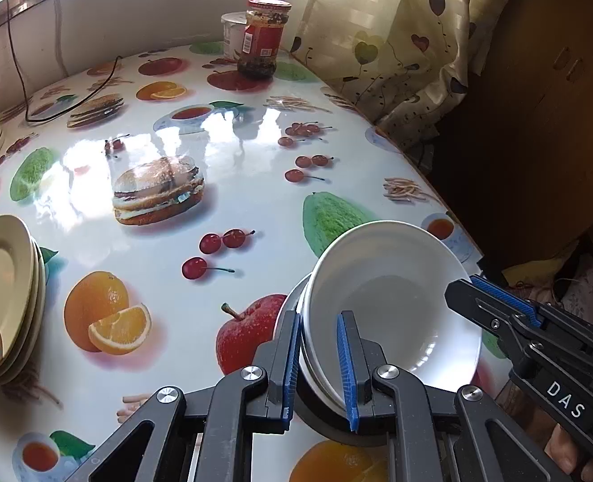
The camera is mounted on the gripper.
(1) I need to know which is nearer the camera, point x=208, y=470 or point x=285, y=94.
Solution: point x=208, y=470
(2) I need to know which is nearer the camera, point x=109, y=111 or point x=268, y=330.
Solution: point x=268, y=330
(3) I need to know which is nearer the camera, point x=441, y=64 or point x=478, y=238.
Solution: point x=441, y=64
